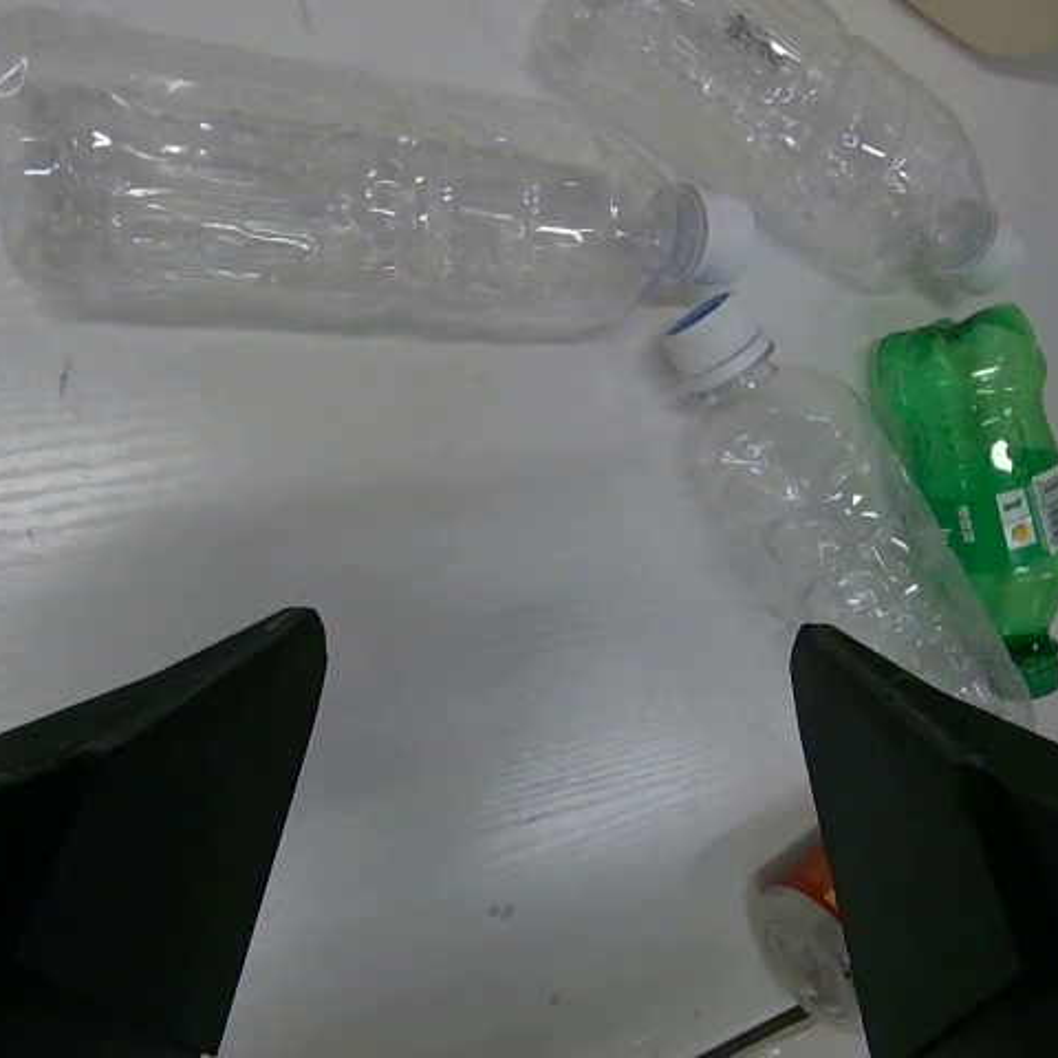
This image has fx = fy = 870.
Q1. Can you estimate how wide the white cap at <717, 340> actually is?
1: 29 mm 2: 18 mm
A1. 1

Q2. The green bottle at <964, 417> from the white cap at <717, 340>, distance?
1: 194 mm 2: 118 mm
A2. 2

Q3. The white cap at <717, 340> or the green bottle, which one's closer?
1: the green bottle 2: the white cap
A3. 2

